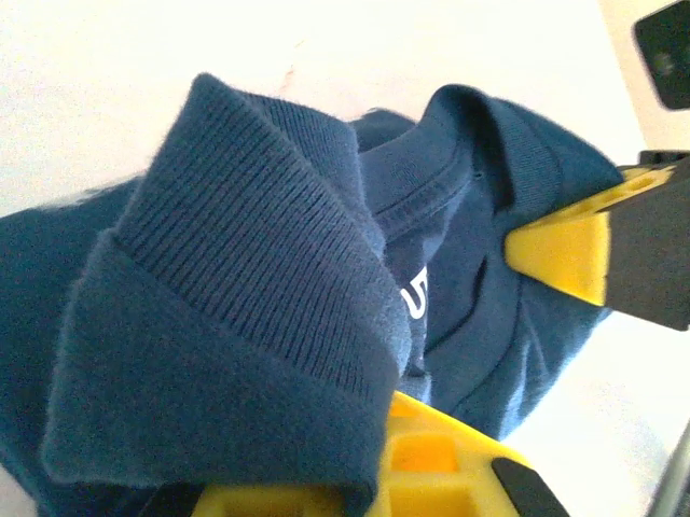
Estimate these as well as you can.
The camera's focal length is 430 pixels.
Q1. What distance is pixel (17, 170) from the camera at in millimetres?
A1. 142 millimeters

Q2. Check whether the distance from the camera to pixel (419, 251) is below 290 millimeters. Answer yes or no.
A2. yes

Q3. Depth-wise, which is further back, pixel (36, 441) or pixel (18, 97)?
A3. pixel (18, 97)

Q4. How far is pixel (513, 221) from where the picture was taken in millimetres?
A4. 172 millimeters

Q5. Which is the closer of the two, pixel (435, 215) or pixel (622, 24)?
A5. pixel (435, 215)

